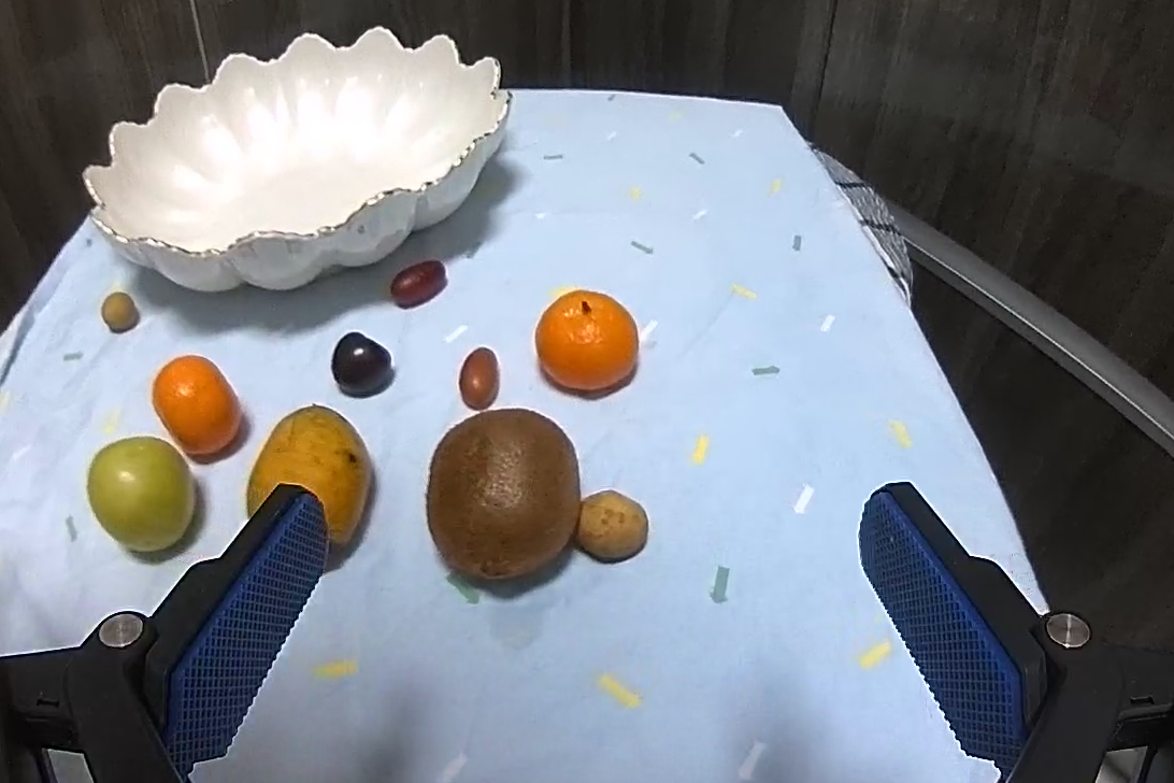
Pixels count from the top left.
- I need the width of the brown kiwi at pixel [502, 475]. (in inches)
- 2.1 in
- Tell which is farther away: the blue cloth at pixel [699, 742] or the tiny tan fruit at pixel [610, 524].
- the tiny tan fruit
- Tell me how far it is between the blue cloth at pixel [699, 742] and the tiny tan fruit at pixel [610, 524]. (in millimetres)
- 85 mm
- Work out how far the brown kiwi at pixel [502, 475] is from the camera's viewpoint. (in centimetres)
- 21.2 cm
